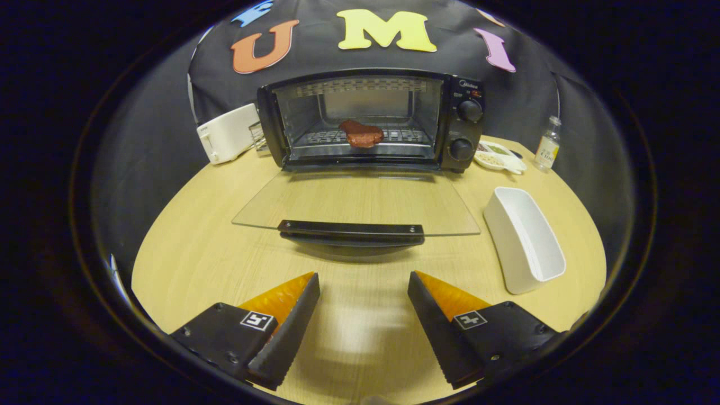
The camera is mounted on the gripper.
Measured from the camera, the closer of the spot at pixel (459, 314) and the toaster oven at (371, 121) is the spot at pixel (459, 314).
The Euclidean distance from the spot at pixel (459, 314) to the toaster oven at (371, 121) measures 18.5 inches.
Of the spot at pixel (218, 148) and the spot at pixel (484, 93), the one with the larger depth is the spot at pixel (218, 148).
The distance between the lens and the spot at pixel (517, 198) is 7.8 inches.
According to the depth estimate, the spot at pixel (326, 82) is 8.1 inches from the camera.
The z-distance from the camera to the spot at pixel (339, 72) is 7.0 inches.
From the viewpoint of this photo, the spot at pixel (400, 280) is 6.2 inches away.
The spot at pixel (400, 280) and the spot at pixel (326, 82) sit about 12.3 inches from each other.
